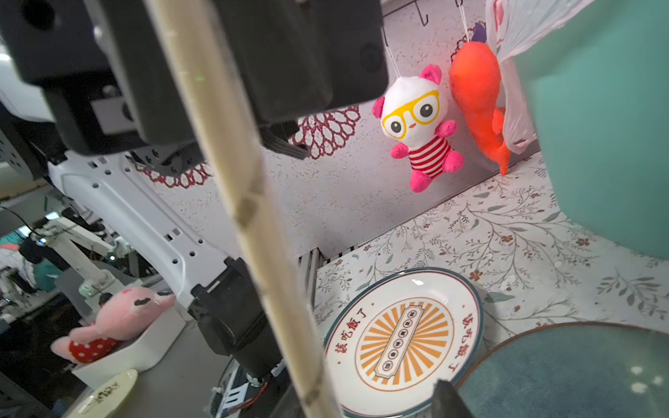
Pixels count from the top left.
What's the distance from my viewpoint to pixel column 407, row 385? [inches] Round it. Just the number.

11

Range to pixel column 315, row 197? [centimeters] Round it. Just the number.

70

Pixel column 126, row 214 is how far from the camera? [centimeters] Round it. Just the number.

35

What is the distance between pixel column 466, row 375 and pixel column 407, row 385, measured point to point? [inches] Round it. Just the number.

3

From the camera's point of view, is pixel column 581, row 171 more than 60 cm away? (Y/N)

N

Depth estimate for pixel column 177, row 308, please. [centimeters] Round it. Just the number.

74

